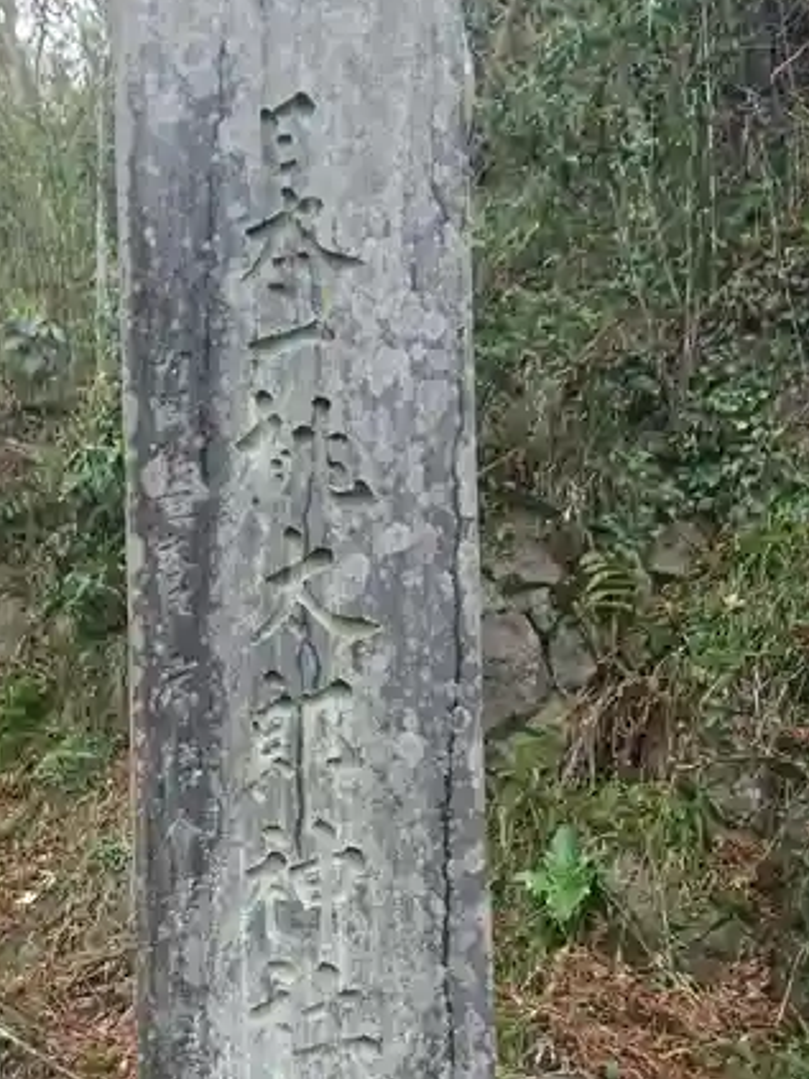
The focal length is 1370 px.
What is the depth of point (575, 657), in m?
5.113
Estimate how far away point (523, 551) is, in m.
5.348
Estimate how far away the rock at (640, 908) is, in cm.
441.8
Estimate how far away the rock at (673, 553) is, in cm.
530.5
